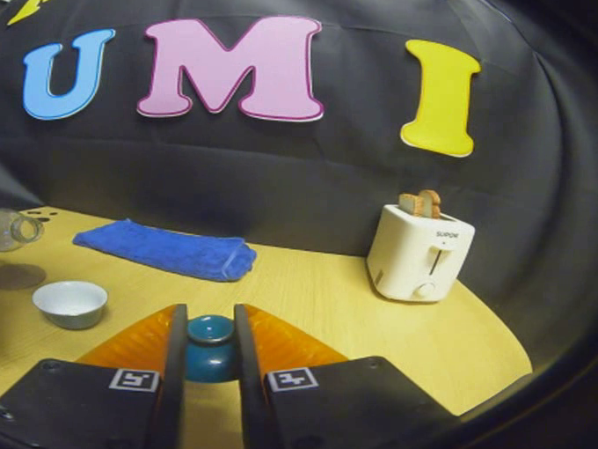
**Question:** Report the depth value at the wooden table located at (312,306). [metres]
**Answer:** It's roughly 0.360 m from the lens.

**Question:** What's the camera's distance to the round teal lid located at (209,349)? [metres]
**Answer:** Depth: 0.107 m.

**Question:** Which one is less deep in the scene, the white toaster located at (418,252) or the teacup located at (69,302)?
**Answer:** The teacup is closer.

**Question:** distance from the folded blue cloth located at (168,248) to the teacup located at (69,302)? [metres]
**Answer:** Estimated: 0.244 m.

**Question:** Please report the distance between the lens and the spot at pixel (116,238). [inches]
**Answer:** That's 17.3 in.

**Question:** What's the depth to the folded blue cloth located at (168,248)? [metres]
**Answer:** About 0.448 m.

